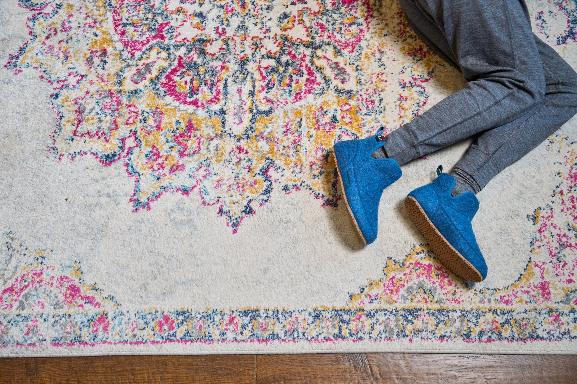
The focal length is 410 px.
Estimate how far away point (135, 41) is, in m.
1.358
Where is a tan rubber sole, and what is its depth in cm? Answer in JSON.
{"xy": [348, 207], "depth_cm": 107.3}
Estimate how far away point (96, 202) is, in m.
1.189
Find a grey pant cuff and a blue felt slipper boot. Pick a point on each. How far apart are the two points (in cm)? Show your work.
Grey pant cuff: pixel (401, 146), depth ≈ 111.3 cm
Blue felt slipper boot: pixel (365, 181), depth ≈ 107.9 cm
Gap in the image plane ≈ 14.4 cm
Depth gap = 111.3 - 107.9 = 3.4 cm
Distance = √(gap in the image plane² + depth gap²) = √(14.4² + 3.4²) = 14.8 cm
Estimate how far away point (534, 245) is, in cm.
113.6
